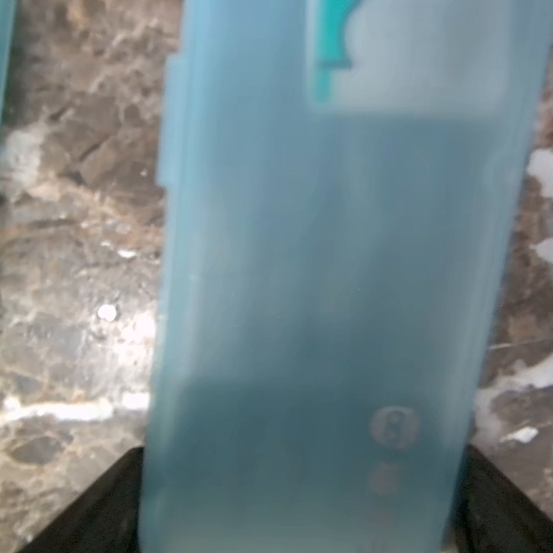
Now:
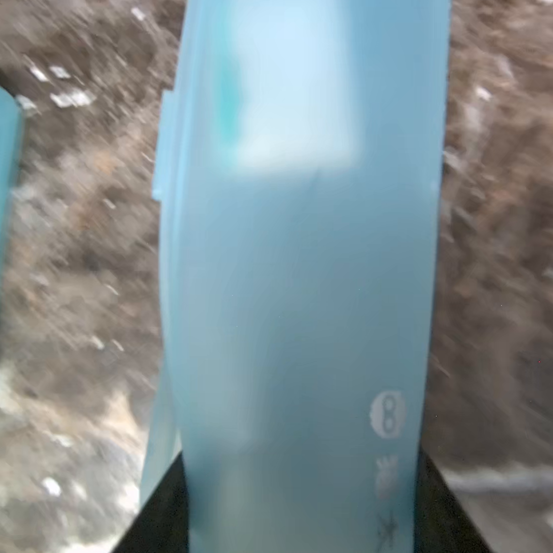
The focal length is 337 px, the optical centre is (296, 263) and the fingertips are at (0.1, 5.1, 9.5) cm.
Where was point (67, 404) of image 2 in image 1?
[129, 198]
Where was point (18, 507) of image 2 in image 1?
[52, 325]
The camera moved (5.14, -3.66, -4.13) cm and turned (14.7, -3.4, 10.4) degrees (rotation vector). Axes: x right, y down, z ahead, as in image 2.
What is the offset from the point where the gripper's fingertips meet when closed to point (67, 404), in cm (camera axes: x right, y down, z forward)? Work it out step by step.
Match in image 1: (129, 198)
Lens distortion: small, but non-square pixels can throw off triangulation
Estimated depth: about 13.1 cm
Right of the camera: about -9.0 cm
Down from the camera: about 5.1 cm
From the fingertips = (right, down, depth) - fingertips = (-9.0, 5.1, 13.1) - (0.1, 5.1, 9.5) = (-9.1, 0.0, 3.6) cm
Between the fingers? no
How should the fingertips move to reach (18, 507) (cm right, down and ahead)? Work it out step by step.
Match in image 1: (52, 325)
Lens distortion: small
Corrected for the turn = (52, 325) rotated by (-14.7, 3.4, -10.4) degrees = (82, 462)
Disparity in x = 82 - 18 = 64 px
Pixels from centre = 82 - 296 = -214 px
Depth = (focal length * move right - pixels from centre * move ahead) / disparity = (337 * 5.14 - (-214) * (-4.13)) / 64 = (1732.18 - 883.82) / 64 = 848.36 / 64 = 13.3 cm
Right of the camera: about -11.1 cm
Down from the camera: about 9.0 cm
From the fingertips = (right, down, depth) - fingertips = (-11.1, 9.0, 13.3) - (0.1, 5.1, 9.5) = (-11.2, 3.9, 3.8) cm
Between the fingers? no
